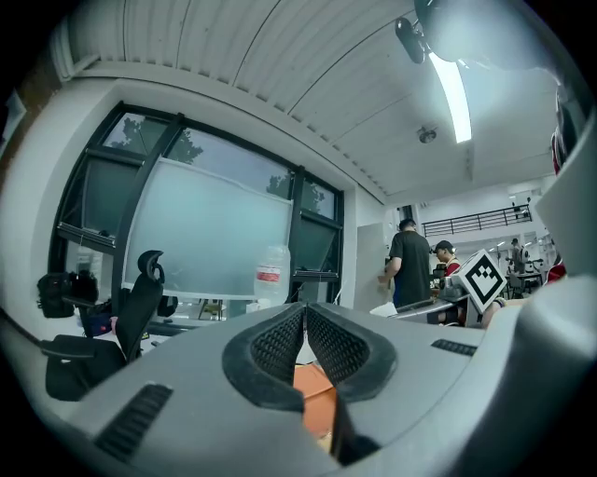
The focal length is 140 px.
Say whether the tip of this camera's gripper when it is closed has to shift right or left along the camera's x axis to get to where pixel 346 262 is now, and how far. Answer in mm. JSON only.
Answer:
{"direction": "right", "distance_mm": 699}

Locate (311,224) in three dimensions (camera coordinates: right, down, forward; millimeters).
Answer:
(152, -185, 1979)

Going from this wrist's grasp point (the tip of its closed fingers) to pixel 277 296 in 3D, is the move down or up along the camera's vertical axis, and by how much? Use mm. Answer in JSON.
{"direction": "down", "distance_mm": 367}

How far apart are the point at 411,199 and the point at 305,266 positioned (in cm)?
261.4

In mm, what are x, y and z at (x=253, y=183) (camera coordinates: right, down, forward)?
(-554, -627, 1560)

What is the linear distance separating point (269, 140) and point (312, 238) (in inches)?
55.26

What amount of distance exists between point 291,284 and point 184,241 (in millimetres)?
1212

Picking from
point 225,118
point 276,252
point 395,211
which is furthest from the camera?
point 395,211

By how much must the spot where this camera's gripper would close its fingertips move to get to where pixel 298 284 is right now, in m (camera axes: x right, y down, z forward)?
(-0.045, 0.718, 2.105)

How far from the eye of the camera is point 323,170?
1.94 metres

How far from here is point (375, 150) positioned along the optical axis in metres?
1.75

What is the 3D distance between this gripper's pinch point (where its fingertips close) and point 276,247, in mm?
917

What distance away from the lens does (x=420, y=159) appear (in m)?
1.67

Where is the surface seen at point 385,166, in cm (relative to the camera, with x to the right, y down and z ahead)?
(144.3, -120.2, 203.2)

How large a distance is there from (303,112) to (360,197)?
1.59m

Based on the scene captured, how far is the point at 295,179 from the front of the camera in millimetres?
1890

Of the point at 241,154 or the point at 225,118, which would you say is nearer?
the point at 225,118

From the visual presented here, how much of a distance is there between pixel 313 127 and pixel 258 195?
3.748 feet

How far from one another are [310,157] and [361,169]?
106.0 centimetres

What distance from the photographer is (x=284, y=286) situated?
99.1 centimetres

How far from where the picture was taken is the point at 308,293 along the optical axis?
87.32 inches

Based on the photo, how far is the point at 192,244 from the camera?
112.8 centimetres

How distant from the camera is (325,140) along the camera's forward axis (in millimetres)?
1739

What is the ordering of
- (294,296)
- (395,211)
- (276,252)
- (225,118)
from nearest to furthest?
(276,252)
(225,118)
(294,296)
(395,211)

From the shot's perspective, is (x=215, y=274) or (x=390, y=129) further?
(x=390, y=129)

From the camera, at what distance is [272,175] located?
1729 millimetres

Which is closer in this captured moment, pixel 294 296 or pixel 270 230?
pixel 270 230
